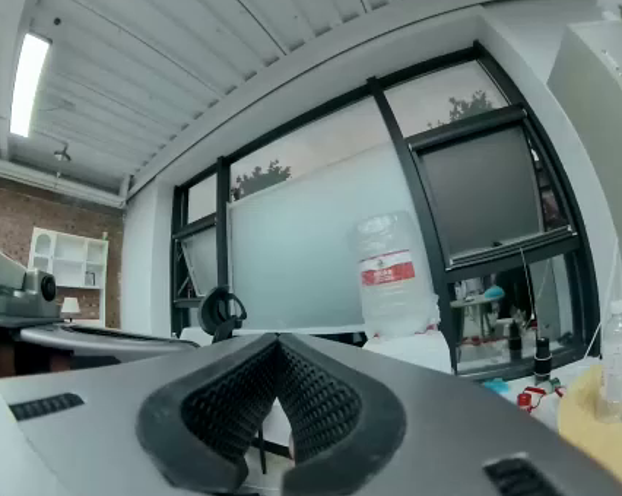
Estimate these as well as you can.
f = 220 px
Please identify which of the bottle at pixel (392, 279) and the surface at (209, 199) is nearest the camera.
bottle at pixel (392, 279)
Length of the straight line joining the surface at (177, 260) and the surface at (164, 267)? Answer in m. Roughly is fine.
0.2
